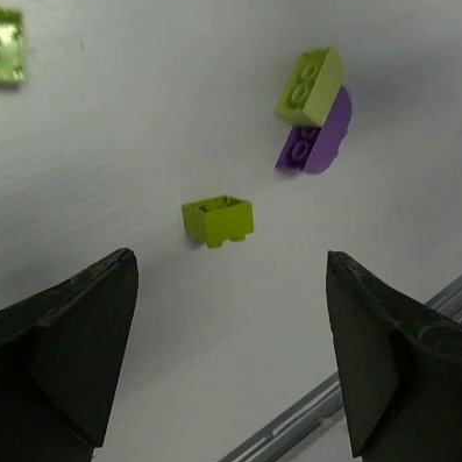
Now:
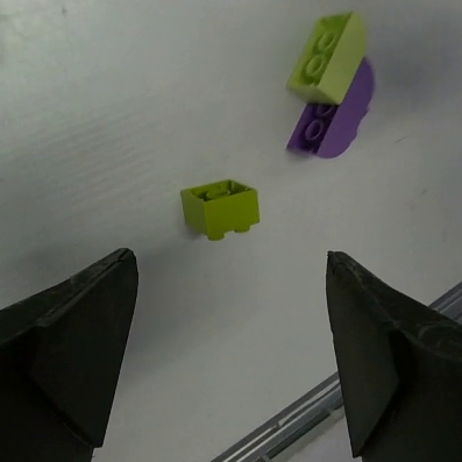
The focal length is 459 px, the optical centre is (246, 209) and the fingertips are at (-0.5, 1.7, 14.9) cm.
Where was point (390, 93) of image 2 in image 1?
[366, 117]
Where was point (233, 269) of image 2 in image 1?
[229, 277]
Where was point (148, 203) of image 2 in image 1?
[152, 216]
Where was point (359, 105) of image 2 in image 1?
[339, 127]
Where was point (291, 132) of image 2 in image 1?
[279, 151]
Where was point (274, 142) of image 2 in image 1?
[264, 161]
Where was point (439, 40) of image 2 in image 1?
[407, 71]
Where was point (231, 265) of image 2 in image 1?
[228, 273]
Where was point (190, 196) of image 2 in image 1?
[191, 208]
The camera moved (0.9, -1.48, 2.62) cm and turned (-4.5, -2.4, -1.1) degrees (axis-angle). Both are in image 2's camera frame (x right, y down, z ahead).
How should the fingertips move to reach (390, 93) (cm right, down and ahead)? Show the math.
Match in image 1: (366, 117)
Lens distortion: small, but there's too little parallax to triangulate reliably
Depth ≈ 31.5 cm
Right of the camera = (x − centre x) × depth / focal length = (390 − 246) × 31.5 / 459 = 9.9 cm
Down from the camera = (y − centre y) × depth / focal length = (93 − 209) × 31.5 / 459 = -8.0 cm
From the fingertips = (right, down, depth) − fingertips = (9.9, -8.0, 31.5) − (-0.5, 1.7, 14.9) = (10.4, -9.7, 16.6) cm
Between the fingers? no
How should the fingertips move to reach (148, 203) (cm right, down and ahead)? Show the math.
Match in image 1: (152, 216)
Lens distortion: small
Without the rotation = (152, 216) rotated by (4.5, 2.4, 1.1) degrees = (172, 178)
Disparity in y = 178 − 203 = -25 px
Pixels from centre = 178 − 209 = -31 px
Depth = (focal length × move down − pixels from centre × move ahead) / disparity = (459 × (-1.48) − (-31) × 2.62) / (-25) = (-679.32 − (-81.22)) / (-25) = -598.1 / (-25) = 23.9 cm
Right of the camera = (x − centre x) × depth / focal length = (148 − 246) × 23.9 / 459 = -5.1 cm
Down from the camera = (y − centre y) × depth / focal length = (203 − 209) × 23.9 / 459 = -0.3 cm
From the fingertips = (right, down, depth) − fingertips = (-5.1, -0.3, 23.9) − (-0.5, 1.7, 14.9) = (-4.6, -2.0, 9.0) cm
Between the fingers? no
